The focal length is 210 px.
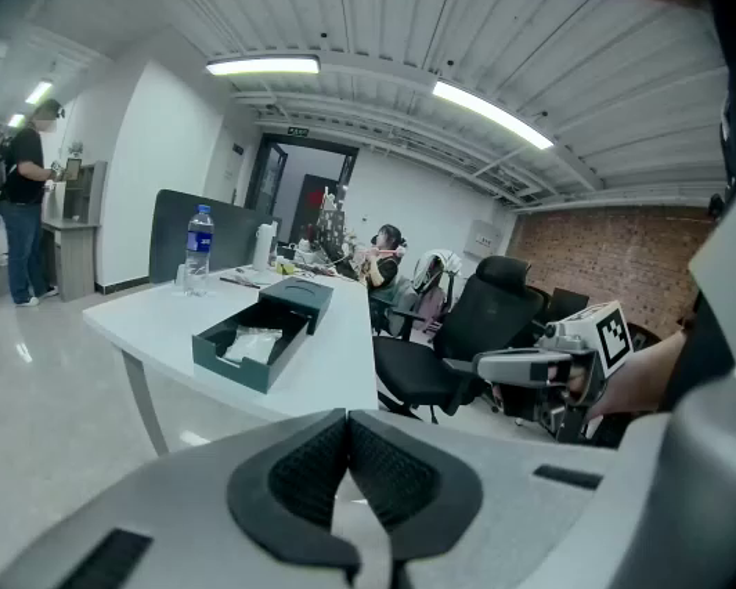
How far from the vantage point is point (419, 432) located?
73mm

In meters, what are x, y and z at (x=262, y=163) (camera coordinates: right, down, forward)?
(-1.896, -2.472, 3.271)

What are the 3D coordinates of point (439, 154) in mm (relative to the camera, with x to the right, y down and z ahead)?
(1161, -2249, 2983)

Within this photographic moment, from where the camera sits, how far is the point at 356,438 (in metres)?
0.090

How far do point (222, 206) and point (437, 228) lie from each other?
11.709ft

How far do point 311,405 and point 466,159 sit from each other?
12.476 feet

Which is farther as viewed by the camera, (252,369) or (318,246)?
(318,246)

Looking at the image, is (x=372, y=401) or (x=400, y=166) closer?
(x=372, y=401)

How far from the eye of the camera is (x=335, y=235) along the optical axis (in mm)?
1371

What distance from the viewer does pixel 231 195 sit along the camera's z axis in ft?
9.793

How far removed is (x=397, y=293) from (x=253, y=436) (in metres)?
1.813

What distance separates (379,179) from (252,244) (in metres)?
3.185

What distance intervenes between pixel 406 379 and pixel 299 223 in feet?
12.078

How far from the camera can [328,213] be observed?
1.403m

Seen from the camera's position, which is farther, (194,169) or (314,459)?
(194,169)

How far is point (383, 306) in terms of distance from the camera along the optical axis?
1746 mm

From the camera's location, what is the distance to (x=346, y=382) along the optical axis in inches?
13.47

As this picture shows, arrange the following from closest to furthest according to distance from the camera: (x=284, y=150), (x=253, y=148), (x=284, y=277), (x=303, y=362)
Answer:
1. (x=303, y=362)
2. (x=284, y=277)
3. (x=253, y=148)
4. (x=284, y=150)

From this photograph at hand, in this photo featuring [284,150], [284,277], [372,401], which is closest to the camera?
[372,401]

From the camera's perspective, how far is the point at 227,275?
2.142 feet

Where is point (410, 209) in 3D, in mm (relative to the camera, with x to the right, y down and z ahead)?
(739, -1476, 3506)

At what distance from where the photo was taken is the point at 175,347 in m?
0.253

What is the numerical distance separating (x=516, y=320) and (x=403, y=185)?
3.228 metres
